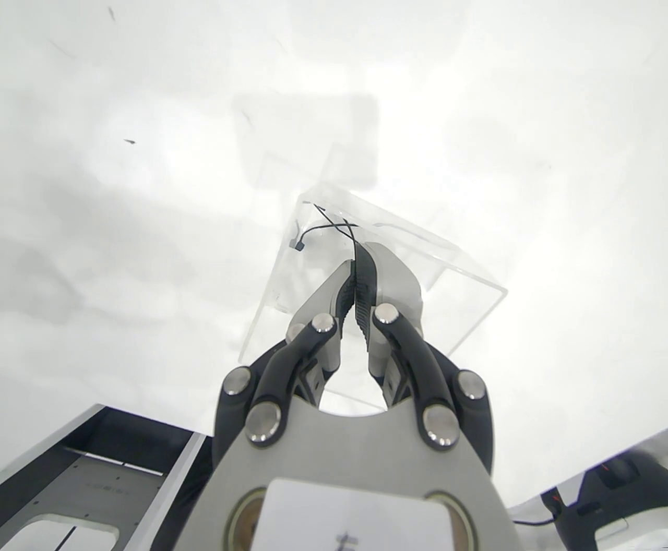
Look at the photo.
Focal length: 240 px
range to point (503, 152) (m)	0.11
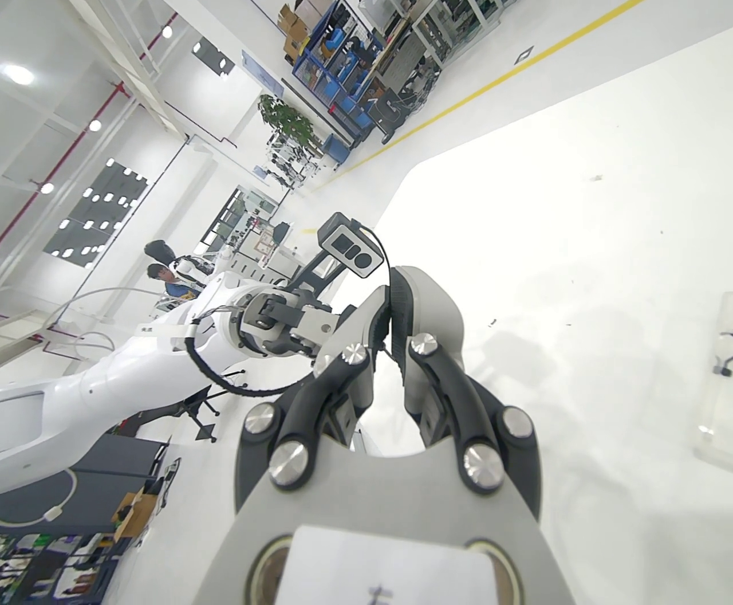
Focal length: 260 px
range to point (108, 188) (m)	4.86
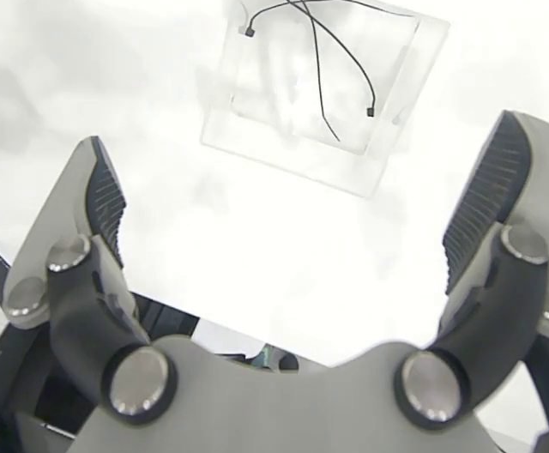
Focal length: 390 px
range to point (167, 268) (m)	0.30
